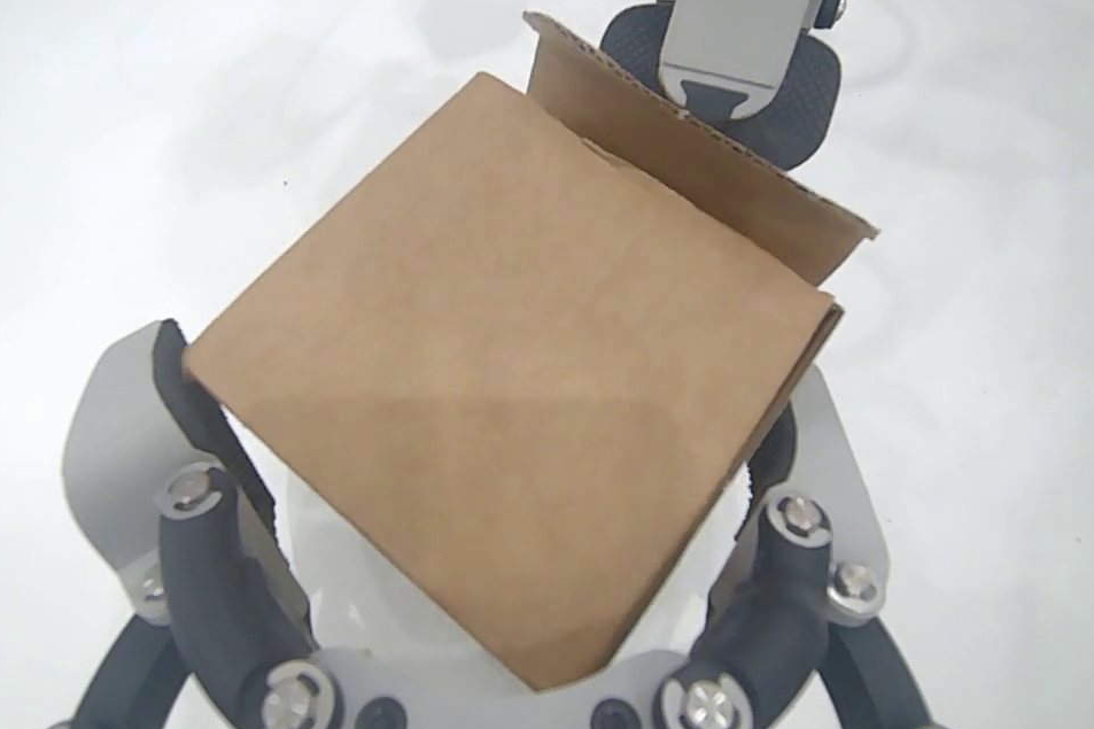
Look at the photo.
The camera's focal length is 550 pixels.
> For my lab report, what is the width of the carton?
about 3.4in
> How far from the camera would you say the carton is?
about 3.7in
